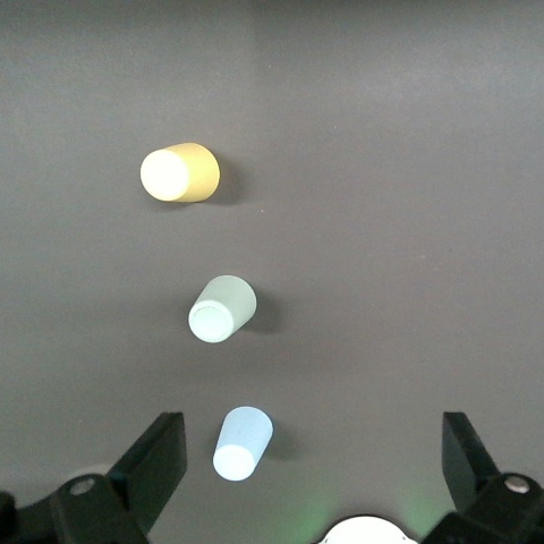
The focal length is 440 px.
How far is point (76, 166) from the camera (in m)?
0.58
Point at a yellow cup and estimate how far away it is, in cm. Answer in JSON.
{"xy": [180, 172], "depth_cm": 49.0}
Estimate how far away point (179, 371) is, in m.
0.65
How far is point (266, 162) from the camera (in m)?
0.57
